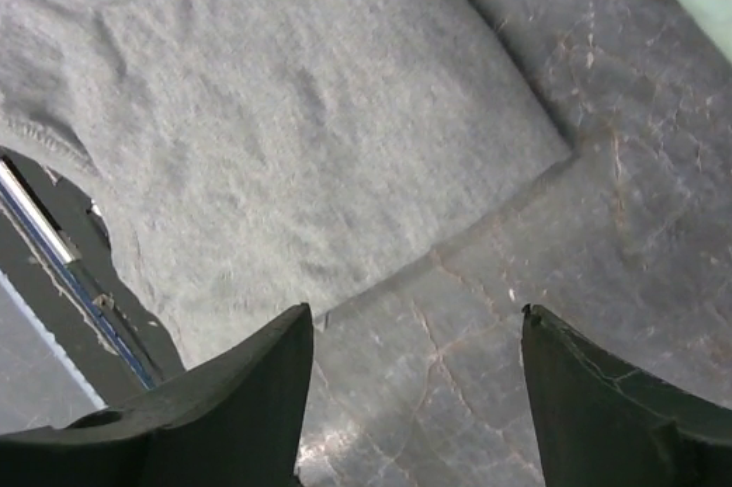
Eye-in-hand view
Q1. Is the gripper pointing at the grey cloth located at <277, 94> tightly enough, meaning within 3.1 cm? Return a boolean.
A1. false

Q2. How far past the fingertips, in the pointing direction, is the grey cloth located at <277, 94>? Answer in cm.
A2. The along-axis distance from the fingertips to the grey cloth located at <277, 94> works out to 10.0 cm.

